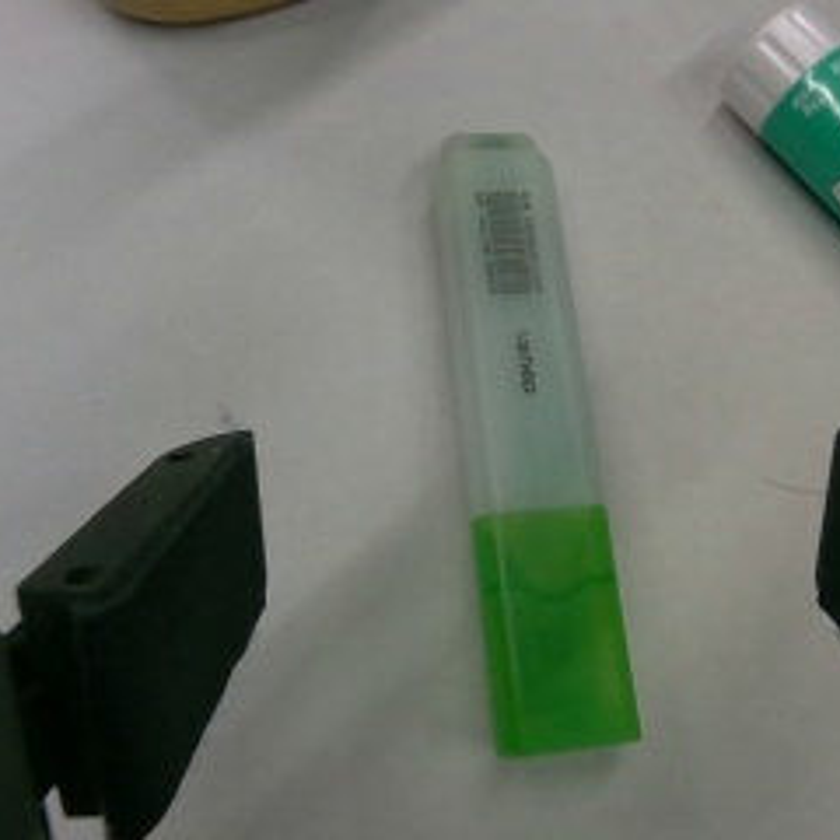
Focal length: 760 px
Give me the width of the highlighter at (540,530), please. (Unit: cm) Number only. 2.3
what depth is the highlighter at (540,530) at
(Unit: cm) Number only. 13.1
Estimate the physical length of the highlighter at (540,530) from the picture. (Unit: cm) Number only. 11.9
